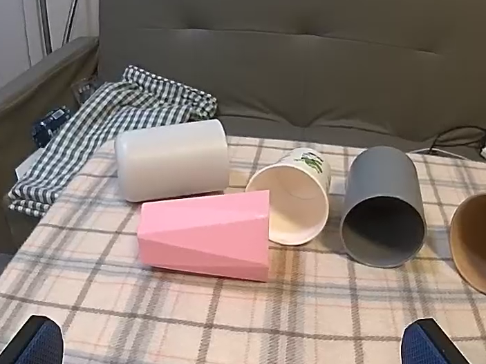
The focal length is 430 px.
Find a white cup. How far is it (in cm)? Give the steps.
Pixel: (298, 182)
Endpoints: (279, 161), (315, 236)
Span in pixels = √((315 − 279)² + (236 − 161)²) = 83 px
Actual span ≈ 7.1 cm
Distance = focal length × actual span / span in pixels = 430 × 7.1 / 83 = 36.8 cm
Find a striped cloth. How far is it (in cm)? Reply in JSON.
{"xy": [136, 101], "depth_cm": 99.7}
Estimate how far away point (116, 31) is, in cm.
107.4
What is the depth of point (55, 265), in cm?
32.9
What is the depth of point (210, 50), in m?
1.043
